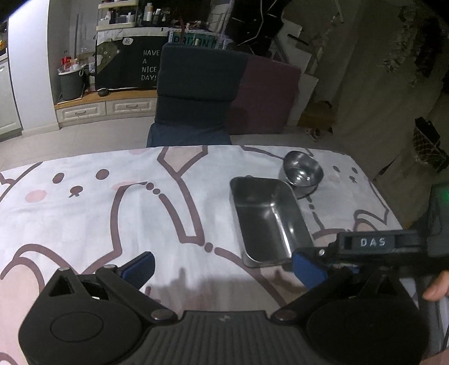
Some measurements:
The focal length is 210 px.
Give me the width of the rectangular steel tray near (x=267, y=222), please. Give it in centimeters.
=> 10.0 cm
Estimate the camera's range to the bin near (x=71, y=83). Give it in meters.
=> 1.210 m
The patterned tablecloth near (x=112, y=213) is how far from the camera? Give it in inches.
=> 10.9 in
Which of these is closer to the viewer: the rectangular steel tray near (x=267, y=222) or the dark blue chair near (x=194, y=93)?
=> the rectangular steel tray
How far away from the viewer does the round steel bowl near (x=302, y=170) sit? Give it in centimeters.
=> 42.6 cm
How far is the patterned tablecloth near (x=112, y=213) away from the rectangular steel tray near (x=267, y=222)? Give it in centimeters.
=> 24.0 cm
